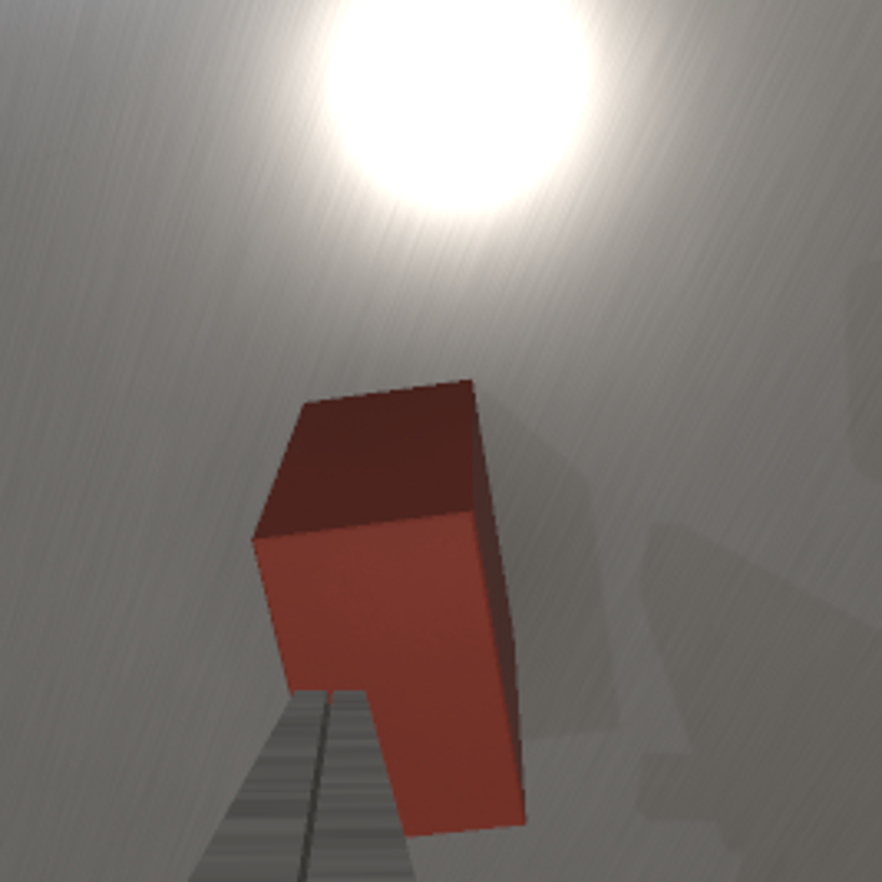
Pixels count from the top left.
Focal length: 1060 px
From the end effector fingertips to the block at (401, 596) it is 65 mm.
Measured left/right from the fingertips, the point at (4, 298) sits 76 mm to the left.
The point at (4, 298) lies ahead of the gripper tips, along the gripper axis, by 118 mm.
